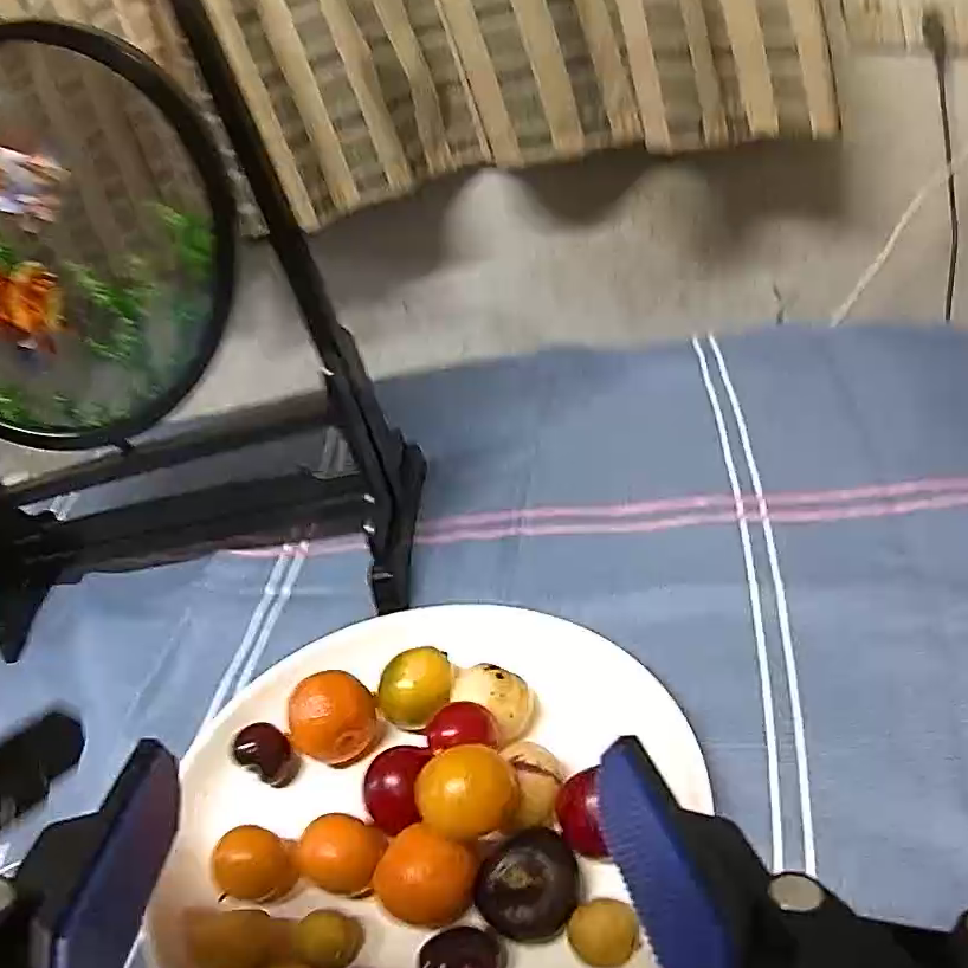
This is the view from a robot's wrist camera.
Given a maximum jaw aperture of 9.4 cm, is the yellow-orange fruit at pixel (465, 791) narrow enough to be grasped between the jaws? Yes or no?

Yes.

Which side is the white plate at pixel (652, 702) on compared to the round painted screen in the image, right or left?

Right.

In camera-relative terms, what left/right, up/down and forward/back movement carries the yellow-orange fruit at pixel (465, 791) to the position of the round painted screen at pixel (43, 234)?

Left by 24.1 cm / up by 28.8 cm / forward by 9.9 cm.

